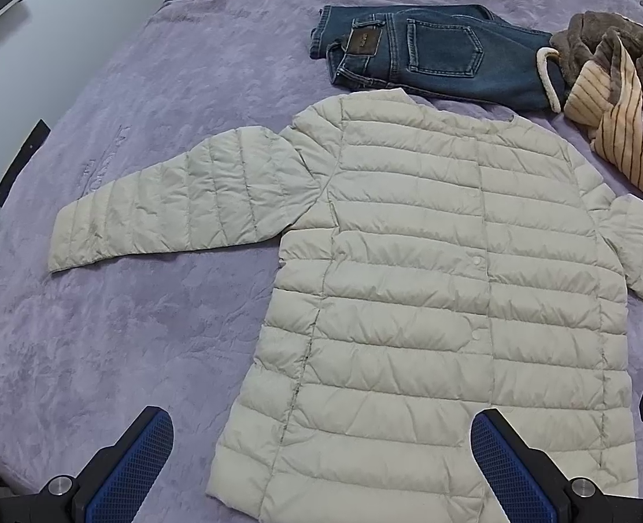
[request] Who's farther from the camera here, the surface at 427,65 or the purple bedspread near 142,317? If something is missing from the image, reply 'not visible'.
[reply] the surface at 427,65
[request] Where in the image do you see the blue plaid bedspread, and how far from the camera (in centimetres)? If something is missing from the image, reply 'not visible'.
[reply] not visible
